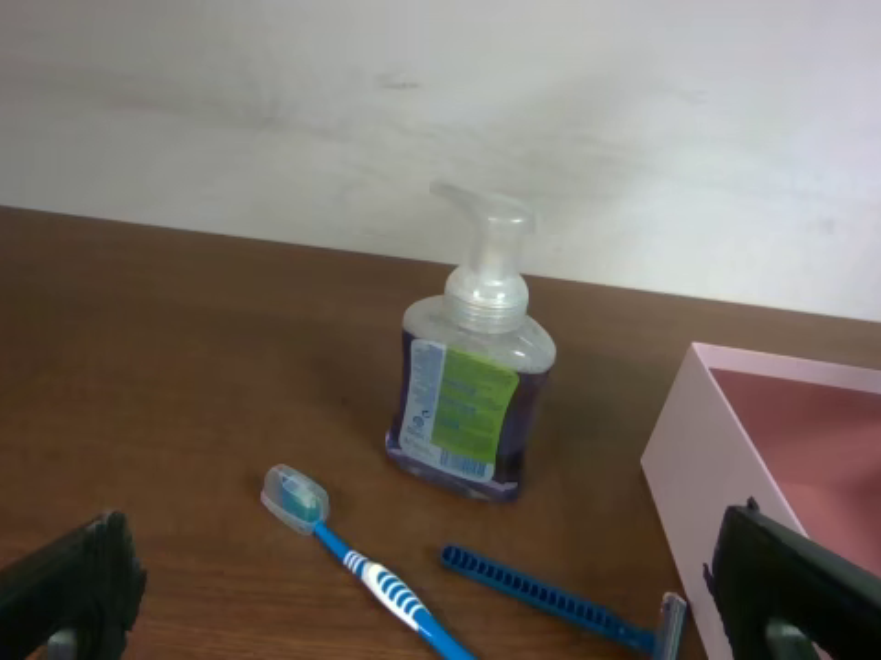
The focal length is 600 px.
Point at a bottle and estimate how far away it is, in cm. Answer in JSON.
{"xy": [476, 347], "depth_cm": 29.2}
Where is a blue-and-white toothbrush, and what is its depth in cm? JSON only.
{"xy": [296, 503], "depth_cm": 29.9}
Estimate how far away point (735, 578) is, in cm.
8.9
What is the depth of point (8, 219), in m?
0.584
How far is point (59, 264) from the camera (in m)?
0.516
